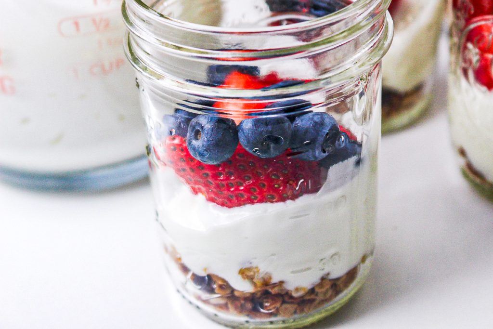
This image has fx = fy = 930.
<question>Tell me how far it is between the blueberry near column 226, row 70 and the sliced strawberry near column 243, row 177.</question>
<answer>3.2 cm</answer>
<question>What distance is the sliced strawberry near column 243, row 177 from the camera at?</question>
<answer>27.6 cm</answer>
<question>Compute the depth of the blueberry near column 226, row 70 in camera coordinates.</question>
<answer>26.9 cm</answer>
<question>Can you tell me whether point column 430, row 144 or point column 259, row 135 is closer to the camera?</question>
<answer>Point column 259, row 135</answer>
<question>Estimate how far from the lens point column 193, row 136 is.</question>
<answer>27.4 cm</answer>
